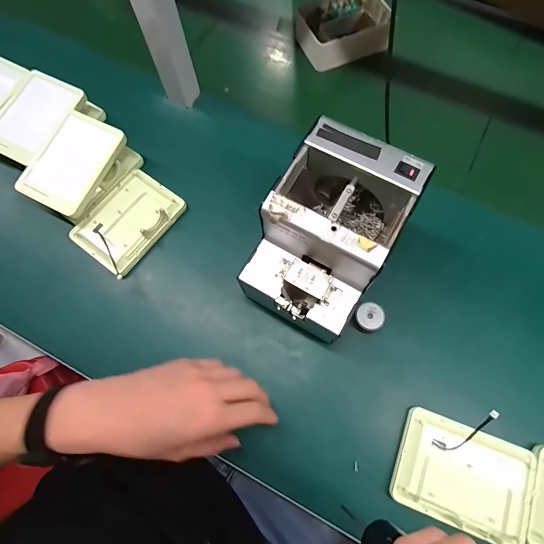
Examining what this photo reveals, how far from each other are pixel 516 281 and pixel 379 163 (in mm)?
275

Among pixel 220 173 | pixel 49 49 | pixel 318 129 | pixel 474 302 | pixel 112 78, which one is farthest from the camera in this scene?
pixel 112 78

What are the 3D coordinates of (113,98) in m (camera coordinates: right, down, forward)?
(-0.474, -0.516, 1.032)

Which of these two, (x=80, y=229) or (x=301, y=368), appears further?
(x=80, y=229)

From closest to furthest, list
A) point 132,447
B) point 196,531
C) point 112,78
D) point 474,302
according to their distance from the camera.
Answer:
point 132,447, point 196,531, point 474,302, point 112,78

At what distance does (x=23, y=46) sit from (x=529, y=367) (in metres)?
1.11

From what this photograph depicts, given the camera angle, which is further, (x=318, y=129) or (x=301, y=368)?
(x=301, y=368)

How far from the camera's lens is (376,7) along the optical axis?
578mm

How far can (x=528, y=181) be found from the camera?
0.47 metres

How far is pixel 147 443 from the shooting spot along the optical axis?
0.28 m

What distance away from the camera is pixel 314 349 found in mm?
420

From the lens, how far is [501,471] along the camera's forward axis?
1.149 feet

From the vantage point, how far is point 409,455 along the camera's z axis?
36.3 centimetres

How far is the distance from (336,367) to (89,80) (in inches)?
40.09

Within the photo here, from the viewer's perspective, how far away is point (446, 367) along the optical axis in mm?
436

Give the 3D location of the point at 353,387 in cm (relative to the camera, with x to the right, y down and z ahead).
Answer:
(10.0, 14.2, 41.3)

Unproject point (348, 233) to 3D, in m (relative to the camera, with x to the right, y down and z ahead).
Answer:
(0.068, -0.034, 0.304)

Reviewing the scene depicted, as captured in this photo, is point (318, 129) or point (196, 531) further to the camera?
point (196, 531)

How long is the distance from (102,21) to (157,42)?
62.3cm

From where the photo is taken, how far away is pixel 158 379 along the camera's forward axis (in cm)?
30.1

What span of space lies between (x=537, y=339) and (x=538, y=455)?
0.14 meters

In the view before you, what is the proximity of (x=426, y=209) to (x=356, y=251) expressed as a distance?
265 millimetres

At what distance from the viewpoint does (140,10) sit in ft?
1.39
